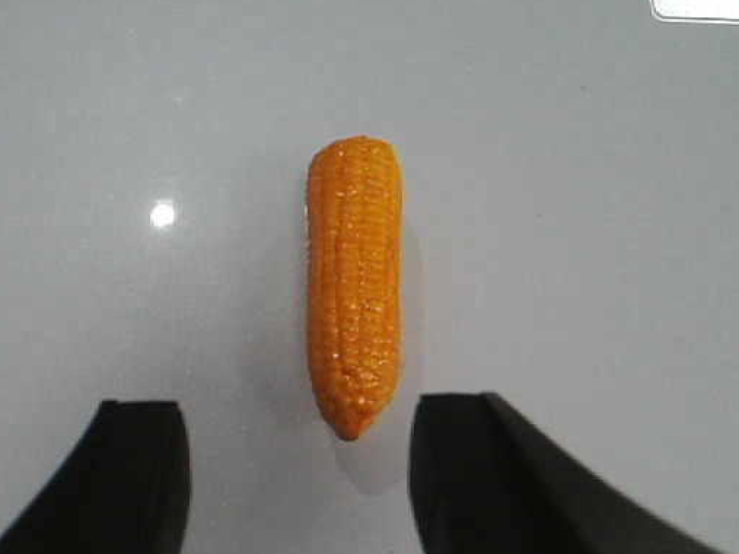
For my lab report, what is the width of the corn at pixel column 354, row 178 (cm)?
Answer: 3.8
What's the physical length of the corn at pixel column 354, row 178 (cm)?
Answer: 13.3
